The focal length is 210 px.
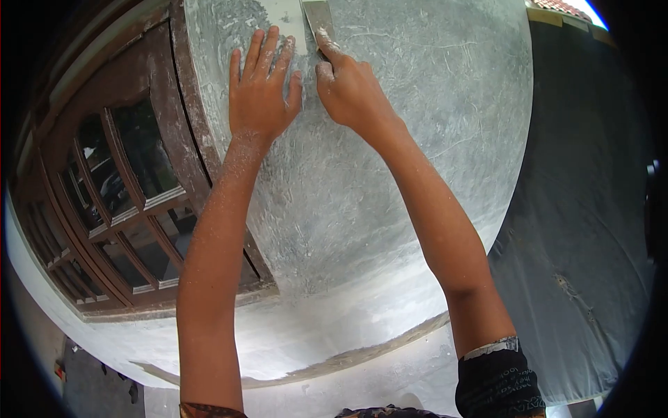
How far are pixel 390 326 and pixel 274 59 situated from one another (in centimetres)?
107.5

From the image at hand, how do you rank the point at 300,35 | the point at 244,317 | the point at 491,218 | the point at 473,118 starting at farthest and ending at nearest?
the point at 491,218
the point at 244,317
the point at 473,118
the point at 300,35

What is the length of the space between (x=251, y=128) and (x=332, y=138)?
13.6cm

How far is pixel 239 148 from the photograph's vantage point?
0.806 ft

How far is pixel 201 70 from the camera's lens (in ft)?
0.677

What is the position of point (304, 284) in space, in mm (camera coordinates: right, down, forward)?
(-74, 177, 516)

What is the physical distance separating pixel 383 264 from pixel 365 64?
0.490 m

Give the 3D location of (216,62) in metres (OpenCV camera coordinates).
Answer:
(-0.163, -0.210, 0.206)

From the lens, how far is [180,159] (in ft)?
0.967

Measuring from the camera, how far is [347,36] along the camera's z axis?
241 millimetres

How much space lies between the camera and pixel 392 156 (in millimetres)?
204

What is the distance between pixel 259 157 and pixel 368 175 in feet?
0.688

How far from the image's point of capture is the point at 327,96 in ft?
0.660

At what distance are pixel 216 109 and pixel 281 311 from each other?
1.728 feet

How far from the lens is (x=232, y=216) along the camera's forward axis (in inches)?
8.97

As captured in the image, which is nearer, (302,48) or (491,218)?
(302,48)

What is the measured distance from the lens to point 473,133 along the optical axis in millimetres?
411

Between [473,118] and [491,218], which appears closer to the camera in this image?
[473,118]

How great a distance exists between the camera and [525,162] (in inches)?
21.60

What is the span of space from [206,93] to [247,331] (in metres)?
0.663

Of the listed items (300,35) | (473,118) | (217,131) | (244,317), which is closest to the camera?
(300,35)

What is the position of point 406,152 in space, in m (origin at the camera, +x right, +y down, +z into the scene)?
(0.074, -0.063, 0.202)

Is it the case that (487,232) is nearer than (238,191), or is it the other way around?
(238,191)
